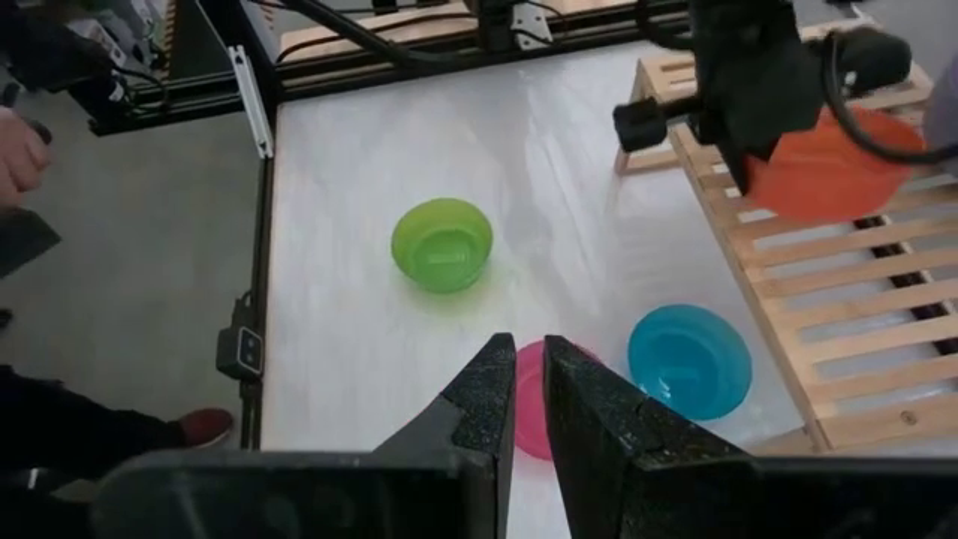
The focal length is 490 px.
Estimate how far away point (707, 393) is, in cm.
50.1
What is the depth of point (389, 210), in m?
0.679
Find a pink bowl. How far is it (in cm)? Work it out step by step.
Pixel: (530, 399)
Edges: (526, 345), (534, 456)
Apparent span = sqrt((534 - 526)^2 + (456 - 345)^2) = 111 px
Physical span: about 11.9 cm
Depth = focal length * physical span / apparent span = 490 * 11.9 / 111 = 52.5 cm
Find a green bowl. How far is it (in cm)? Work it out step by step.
Pixel: (443, 231)
Edges: (411, 277), (478, 209)
Apparent span = sqrt((478 - 411)^2 + (277 - 209)^2) = 95 px
Physical span: about 12.0 cm
Depth = focal length * physical span / apparent span = 490 * 12.0 / 95 = 61.9 cm
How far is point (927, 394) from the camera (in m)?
0.349
